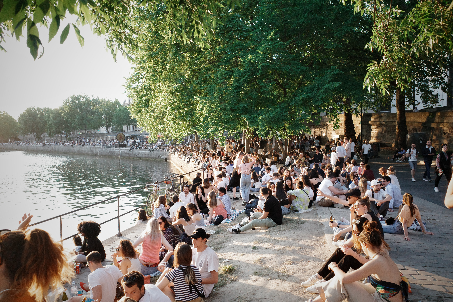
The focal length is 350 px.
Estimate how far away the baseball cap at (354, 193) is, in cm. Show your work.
Edge pixels: (344, 194), (361, 194)
Real span ~ 26.9 cm
Apparent span = 361 - 344 = 17 px
Distance = focal length * real span / apparent span = 350 * 26.9 / 17 = 553.8 cm
